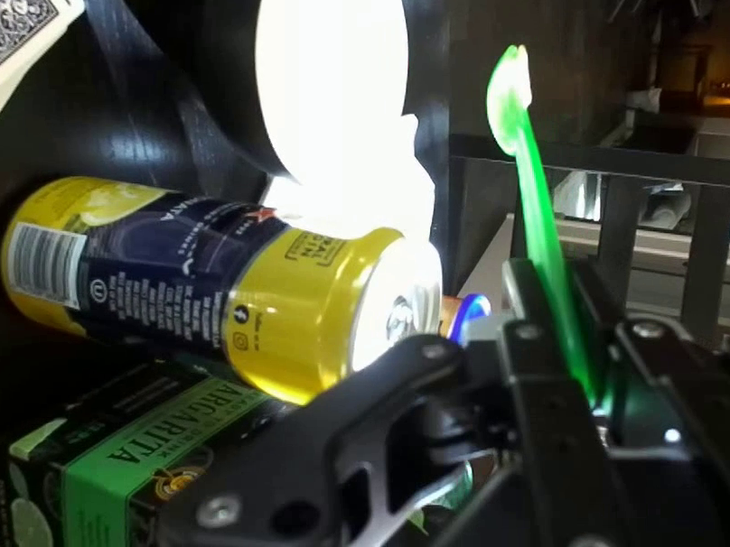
What's the range from the camera to the green spoon? No need to be exact. Answer: 6 inches
Whats the length of the yellow can
No need to be exact. Answer: 6 inches
How much is the width of the yellow can? No need to be exact. Answer: 2 inches
Work out how far the green spoon at (543,234) is from the yellow can at (137,264). No need to be exact. Answer: 5 inches
